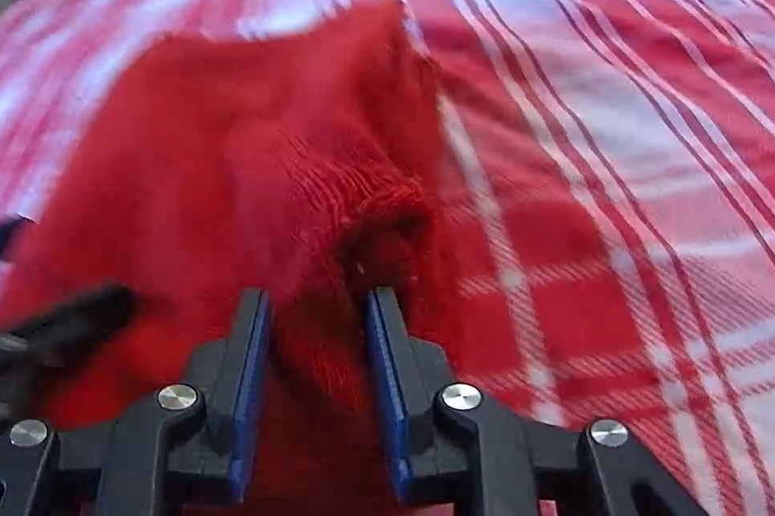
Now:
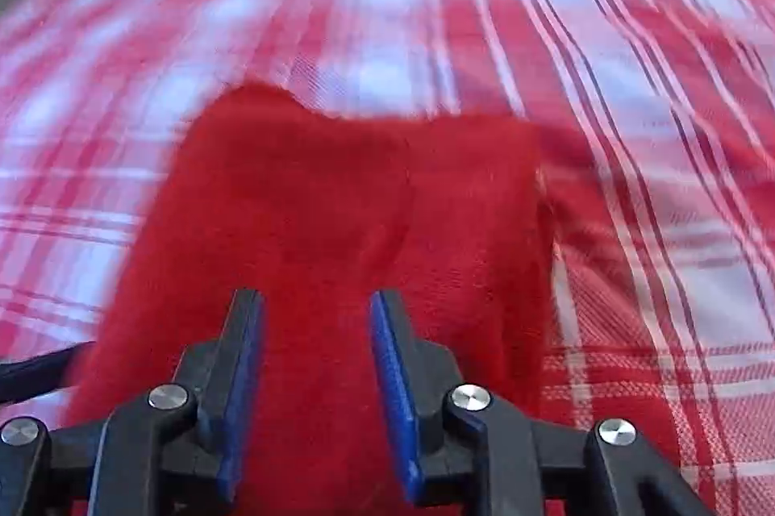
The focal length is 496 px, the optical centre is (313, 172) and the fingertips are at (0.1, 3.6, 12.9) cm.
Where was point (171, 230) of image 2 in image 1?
[100, 150]
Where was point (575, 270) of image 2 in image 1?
[468, 118]
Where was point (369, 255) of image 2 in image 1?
[264, 130]
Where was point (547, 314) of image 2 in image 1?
[441, 149]
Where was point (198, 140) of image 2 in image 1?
[128, 73]
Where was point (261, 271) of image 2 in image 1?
[176, 170]
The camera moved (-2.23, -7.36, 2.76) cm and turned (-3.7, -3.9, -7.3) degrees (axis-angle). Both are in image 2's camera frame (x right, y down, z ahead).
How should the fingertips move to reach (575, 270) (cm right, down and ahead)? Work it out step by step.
In image 1: (468, 118)
Lens distortion: too large to triangulate
Estimated depth ~ 19.7 cm
Right of the camera ~ 11.8 cm
Down from the camera ~ 4.4 cm
Offset = (right, down, depth) - fingertips = (11.8, 4.4, 19.7) - (0.1, 3.6, 12.9) = (11.7, 0.8, 6.8) cm
Between the fingers? no
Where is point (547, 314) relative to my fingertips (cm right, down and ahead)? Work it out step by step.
In image 1: (441, 149)
Lens distortion: too large to triangulate
Estimated depth ~ 18.2 cm
Right of the camera ~ 9.7 cm
Down from the camera ~ 5.8 cm
Offset = (right, down, depth) - fingertips = (9.7, 5.8, 18.2) - (0.1, 3.6, 12.9) = (9.6, 2.2, 5.3) cm
Between the fingers? no
